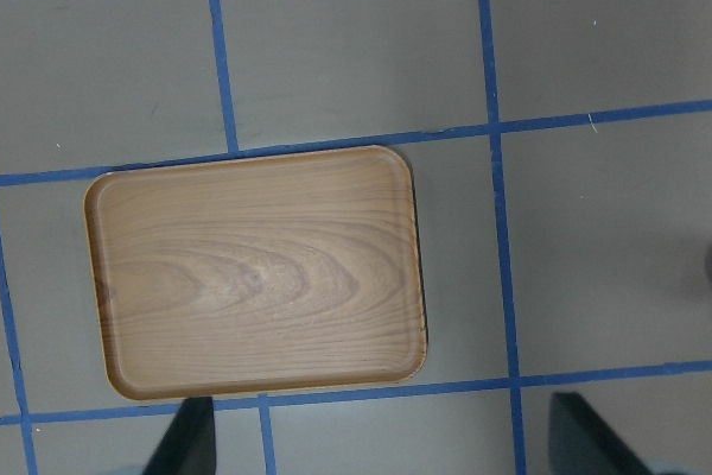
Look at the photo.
how far ahead along the gripper direction is the wooden tray located at (x=262, y=273)
(A) 79.2 cm
(B) 36.2 cm
(C) 173.1 cm
Answer: B
Sideways move to line up with the wooden tray located at (x=262, y=273), please.
(A) 8.5 cm to the left
(B) 8.5 cm to the right
Answer: A
